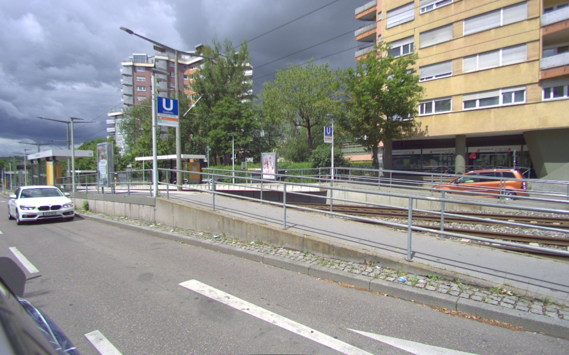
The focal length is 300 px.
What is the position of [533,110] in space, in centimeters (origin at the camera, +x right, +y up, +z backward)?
(1695, 429, -1974)

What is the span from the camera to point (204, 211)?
291 inches

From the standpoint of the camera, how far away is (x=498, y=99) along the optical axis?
70.4 feet

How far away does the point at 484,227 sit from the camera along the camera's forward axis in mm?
8116

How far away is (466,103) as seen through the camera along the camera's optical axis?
23.0m

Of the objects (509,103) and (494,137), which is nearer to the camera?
(509,103)

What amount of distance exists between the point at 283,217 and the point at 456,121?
21.7 m

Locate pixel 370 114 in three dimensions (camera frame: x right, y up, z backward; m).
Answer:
(7.22, 4.82, -23.69)

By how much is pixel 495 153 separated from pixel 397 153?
350 inches

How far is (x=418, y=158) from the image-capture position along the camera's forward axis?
28.7m

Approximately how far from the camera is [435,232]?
25.8 feet

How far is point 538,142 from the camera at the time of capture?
67.5 ft

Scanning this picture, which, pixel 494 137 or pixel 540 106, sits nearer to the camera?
pixel 540 106

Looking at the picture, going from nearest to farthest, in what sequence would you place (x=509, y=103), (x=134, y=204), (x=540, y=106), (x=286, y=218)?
(x=286, y=218)
(x=134, y=204)
(x=540, y=106)
(x=509, y=103)

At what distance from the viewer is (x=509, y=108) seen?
20652mm

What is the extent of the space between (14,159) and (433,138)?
157 ft

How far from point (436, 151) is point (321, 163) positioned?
10627 millimetres

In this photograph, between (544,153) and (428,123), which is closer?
(544,153)

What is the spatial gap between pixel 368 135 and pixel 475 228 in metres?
16.9

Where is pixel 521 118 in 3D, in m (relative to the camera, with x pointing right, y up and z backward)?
(16.52, 3.89, -20.21)

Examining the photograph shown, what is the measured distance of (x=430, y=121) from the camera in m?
24.3

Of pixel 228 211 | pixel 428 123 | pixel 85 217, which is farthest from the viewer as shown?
pixel 428 123

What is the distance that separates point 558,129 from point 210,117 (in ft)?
151
